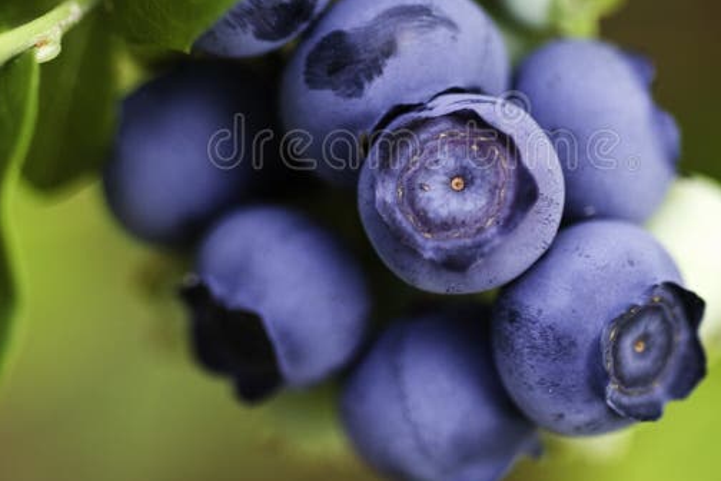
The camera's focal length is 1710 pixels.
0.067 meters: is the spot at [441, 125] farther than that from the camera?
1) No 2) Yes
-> 2
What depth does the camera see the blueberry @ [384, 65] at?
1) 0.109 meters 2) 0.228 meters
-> 1
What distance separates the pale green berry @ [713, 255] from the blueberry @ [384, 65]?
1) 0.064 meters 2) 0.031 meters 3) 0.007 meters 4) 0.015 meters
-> 2
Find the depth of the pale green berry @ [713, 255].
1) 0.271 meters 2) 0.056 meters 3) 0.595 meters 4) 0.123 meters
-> 4
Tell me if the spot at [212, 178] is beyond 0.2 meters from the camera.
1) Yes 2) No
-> 2
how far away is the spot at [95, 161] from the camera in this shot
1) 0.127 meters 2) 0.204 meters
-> 1
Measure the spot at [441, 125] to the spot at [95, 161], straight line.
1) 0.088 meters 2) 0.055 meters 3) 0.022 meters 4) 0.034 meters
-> 4
